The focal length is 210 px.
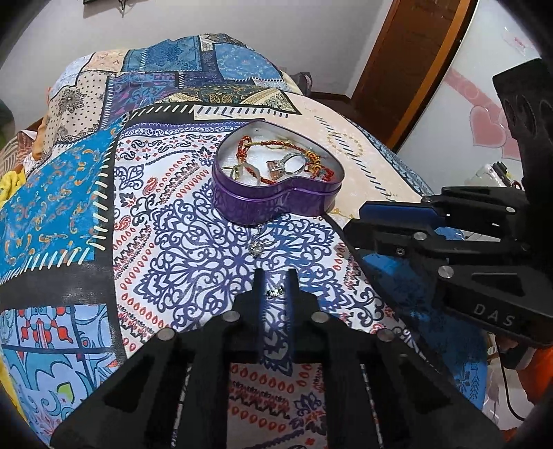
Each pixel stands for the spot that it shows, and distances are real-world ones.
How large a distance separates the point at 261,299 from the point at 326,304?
4.6 centimetres

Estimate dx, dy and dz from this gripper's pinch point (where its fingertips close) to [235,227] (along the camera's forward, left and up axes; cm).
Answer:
(1.4, 2.9, 3.1)

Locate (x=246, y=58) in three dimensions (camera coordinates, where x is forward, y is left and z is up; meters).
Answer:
(0.540, 0.100, 0.542)

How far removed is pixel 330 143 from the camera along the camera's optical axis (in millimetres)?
258

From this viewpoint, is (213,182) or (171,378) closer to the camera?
(171,378)

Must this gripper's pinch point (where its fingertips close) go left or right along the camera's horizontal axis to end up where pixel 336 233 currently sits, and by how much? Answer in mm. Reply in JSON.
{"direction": "right", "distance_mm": 45}

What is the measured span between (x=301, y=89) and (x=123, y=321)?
163.1 centimetres

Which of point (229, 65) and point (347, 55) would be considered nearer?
point (229, 65)

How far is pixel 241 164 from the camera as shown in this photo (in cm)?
14.9

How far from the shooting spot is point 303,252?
0.459 feet

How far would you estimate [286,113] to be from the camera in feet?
0.910

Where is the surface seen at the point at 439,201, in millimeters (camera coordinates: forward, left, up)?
(106, -103, 14)

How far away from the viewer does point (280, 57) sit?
50.96 inches

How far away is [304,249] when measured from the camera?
14.2cm

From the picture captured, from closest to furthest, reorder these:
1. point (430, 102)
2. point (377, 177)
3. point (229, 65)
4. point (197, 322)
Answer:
point (197, 322), point (377, 177), point (229, 65), point (430, 102)

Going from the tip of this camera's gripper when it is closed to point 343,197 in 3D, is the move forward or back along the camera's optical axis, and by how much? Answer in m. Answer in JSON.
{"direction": "forward", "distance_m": 0.063}

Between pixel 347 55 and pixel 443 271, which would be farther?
pixel 347 55

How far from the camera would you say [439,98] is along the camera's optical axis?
70.3 cm

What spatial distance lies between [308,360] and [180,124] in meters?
0.234

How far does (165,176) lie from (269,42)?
5.291 feet

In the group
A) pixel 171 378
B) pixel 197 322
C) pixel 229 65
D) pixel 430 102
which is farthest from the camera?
pixel 430 102

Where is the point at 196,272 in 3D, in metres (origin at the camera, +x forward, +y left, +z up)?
(0.115, 0.047, -0.029)

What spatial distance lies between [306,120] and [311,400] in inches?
12.40

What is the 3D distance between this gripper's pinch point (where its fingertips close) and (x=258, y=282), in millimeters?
24

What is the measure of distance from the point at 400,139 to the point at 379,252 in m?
1.221

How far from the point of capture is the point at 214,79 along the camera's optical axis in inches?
18.58

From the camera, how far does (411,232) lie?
0.309ft
